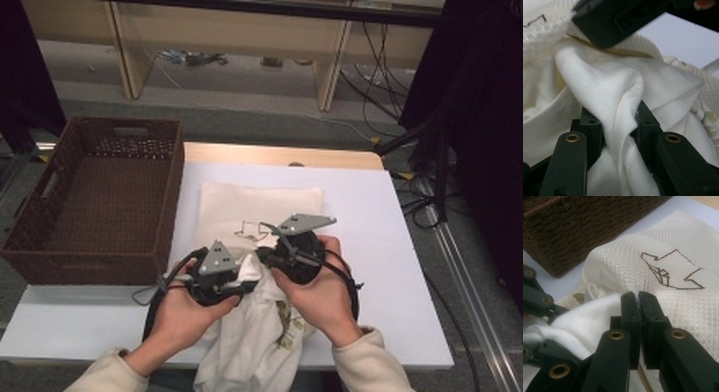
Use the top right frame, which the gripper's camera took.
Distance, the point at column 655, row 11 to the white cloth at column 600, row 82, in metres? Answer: About 0.048 metres.
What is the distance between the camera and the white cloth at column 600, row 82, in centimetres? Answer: The white cloth at column 600, row 82 sits about 8.5 centimetres away.
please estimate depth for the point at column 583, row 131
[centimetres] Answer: It's roughly 7.5 centimetres from the lens.
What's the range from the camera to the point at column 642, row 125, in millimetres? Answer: It's 73 millimetres away.
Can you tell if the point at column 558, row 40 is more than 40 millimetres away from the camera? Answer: yes
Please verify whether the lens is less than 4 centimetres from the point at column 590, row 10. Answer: no
